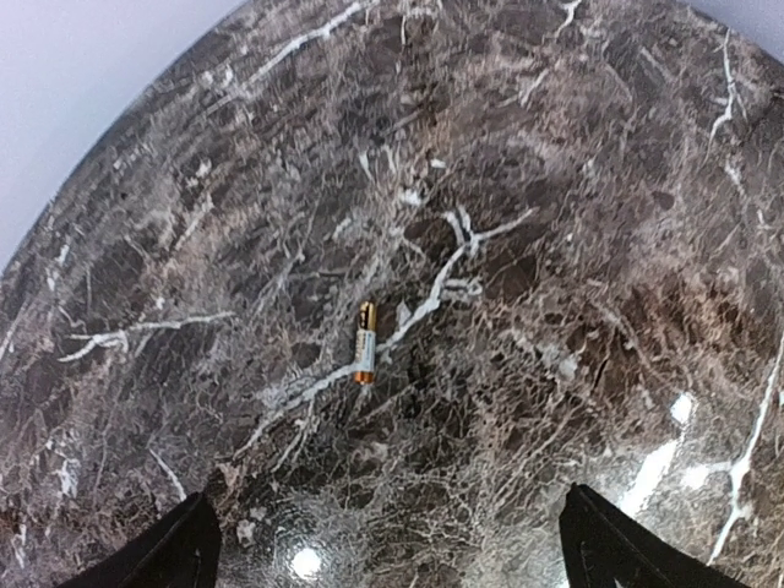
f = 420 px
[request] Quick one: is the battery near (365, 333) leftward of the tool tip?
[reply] Yes
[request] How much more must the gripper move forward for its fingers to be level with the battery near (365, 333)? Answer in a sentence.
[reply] The remaining forward travel before the fingers are even with the battery near (365, 333) is 14.0 centimeters.
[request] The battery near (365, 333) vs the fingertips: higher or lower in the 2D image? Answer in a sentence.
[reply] The battery near (365, 333) is higher in the 2D image.
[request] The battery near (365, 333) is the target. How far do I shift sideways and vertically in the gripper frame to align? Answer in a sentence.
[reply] To line the gripper up with the battery near (365, 333) in its own frame, it should move 1.2 centimeters left and 2.6 centimeters down.
